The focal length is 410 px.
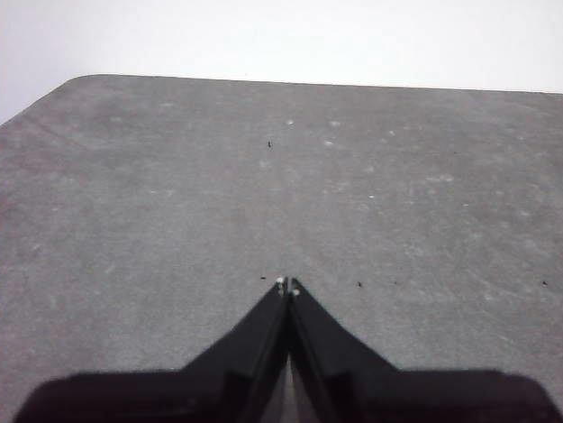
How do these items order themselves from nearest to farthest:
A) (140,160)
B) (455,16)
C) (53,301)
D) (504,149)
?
(53,301) → (140,160) → (504,149) → (455,16)

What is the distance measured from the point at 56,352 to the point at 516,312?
30.5 centimetres

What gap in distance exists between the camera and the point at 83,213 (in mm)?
370

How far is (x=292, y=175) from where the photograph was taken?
44.5cm

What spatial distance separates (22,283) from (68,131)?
283mm

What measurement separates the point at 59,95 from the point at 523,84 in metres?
0.781

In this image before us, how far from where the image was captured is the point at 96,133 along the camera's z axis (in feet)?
1.692

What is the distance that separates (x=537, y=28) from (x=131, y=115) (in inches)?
26.43

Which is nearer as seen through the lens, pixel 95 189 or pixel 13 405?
pixel 13 405

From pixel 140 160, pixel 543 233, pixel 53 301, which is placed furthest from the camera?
pixel 140 160

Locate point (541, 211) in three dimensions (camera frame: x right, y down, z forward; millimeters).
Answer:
(259, 0, 406)

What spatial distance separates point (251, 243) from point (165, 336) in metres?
0.110

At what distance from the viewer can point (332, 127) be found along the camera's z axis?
56.7 centimetres

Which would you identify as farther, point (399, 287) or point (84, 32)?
point (84, 32)

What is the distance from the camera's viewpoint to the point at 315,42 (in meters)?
0.696

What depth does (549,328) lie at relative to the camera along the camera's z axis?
28.0 centimetres

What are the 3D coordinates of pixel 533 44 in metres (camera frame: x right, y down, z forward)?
(0.432, -0.286, 0.695)

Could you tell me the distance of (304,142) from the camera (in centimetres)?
51.9

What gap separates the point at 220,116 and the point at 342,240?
312mm

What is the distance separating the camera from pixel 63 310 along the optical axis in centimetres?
27.6

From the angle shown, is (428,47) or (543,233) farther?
(428,47)

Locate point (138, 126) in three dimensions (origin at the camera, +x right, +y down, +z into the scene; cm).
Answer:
(-18.8, -11.1, 54.0)

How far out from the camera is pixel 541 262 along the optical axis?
0.338 metres
